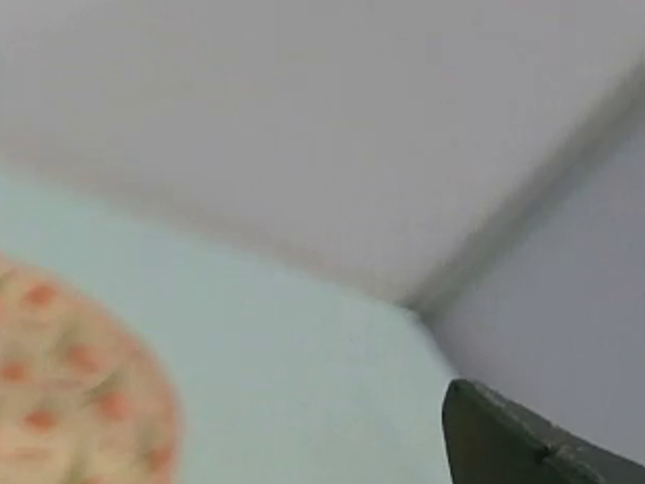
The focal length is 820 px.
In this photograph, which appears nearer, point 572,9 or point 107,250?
point 107,250

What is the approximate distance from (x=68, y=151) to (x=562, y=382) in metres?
0.626

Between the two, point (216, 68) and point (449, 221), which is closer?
point (216, 68)

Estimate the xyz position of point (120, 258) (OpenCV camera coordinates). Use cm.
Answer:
(-16.5, 1.2, 64.9)

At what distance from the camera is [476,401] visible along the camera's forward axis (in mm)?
138

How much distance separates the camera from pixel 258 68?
2.490 ft

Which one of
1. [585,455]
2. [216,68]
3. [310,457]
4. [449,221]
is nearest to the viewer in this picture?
[585,455]

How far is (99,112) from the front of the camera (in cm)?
71.5

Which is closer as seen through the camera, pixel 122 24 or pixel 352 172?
pixel 122 24

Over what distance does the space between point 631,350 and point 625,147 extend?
24.3cm

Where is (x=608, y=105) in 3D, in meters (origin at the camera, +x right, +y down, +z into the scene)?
(0.327, -0.157, 1.008)

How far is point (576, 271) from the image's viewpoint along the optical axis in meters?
1.020

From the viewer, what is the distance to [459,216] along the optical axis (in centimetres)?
104.1

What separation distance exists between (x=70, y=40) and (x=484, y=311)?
25.40 inches

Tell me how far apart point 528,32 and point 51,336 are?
0.595 meters

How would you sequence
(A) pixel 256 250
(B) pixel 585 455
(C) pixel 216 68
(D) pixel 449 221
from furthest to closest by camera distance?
1. (D) pixel 449 221
2. (A) pixel 256 250
3. (C) pixel 216 68
4. (B) pixel 585 455

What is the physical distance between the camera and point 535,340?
3.366ft

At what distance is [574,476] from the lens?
0.101 m

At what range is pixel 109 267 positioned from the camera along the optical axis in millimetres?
626

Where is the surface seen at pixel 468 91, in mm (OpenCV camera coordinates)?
(148, -158, 894)

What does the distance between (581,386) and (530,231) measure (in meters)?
0.208

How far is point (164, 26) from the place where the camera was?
0.689 meters

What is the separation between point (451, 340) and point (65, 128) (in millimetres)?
602
